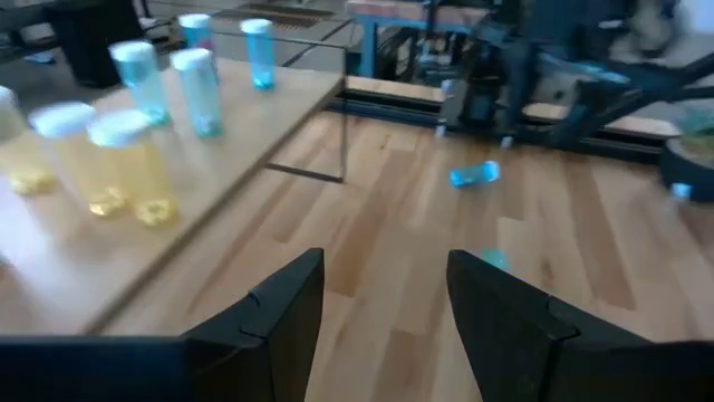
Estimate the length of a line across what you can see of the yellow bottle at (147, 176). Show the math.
Real size ≈ 6.5 cm
Edges: (111, 113), (172, 219)
Size in the image = √((172 − 111)² + (219 − 113)²) = 122 px
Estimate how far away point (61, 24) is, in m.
2.594
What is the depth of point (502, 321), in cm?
7.5
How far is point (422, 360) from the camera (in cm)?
29.7
